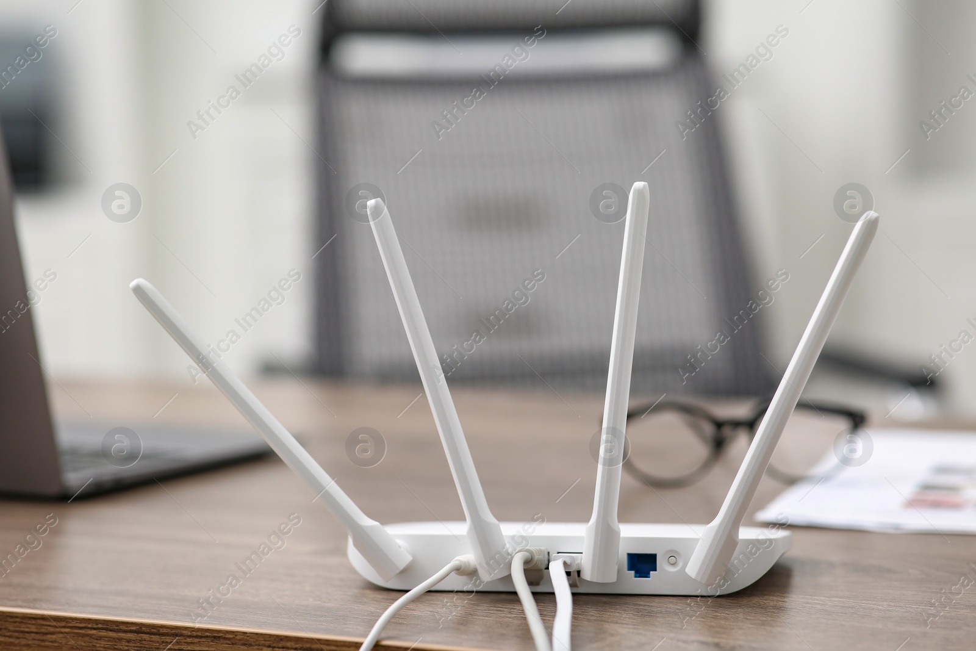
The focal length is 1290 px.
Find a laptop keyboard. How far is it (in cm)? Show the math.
Pixel: (100, 463)
Edges: (60, 460), (183, 457)
Size in pixels = √((183 - 60)² + (460 - 457)²) = 123 px
Physical size ≈ 7.1 cm
Distance from the camera = focal length · physical size / size in pixels = 1290 · 7.1 / 123 = 74.5 cm
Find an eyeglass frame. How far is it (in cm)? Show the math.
Pixel: (726, 436)
Edges: (624, 454), (867, 417)
Size in pixels = √((867 - 624)² + (454 - 417)²) = 246 px
Physical size ≈ 14.5 cm
Distance from the camera = focal length · physical size / size in pixels = 1290 · 14.5 / 246 = 76.0 cm
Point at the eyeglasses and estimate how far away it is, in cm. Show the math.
Pixel: (709, 434)
Edges: (624, 450), (863, 424)
Size in pixels = √((863 - 624)² + (450 - 424)²) = 240 px
Physical size ≈ 14.6 cm
Distance from the camera = focal length · physical size / size in pixels = 1290 · 14.6 / 240 = 78.5 cm
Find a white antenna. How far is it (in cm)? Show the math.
Pixel: (618, 398)
Edges: (598, 580), (642, 182)
Size in pixels = √((642 - 598)² + (580 - 182)²) = 400 px
Physical size ≈ 15.5 cm
Distance from the camera = focal length · physical size / size in pixels = 1290 · 15.5 / 400 = 50.0 cm
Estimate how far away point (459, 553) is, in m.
0.528
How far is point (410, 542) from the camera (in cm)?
53.1
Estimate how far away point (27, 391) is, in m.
0.653
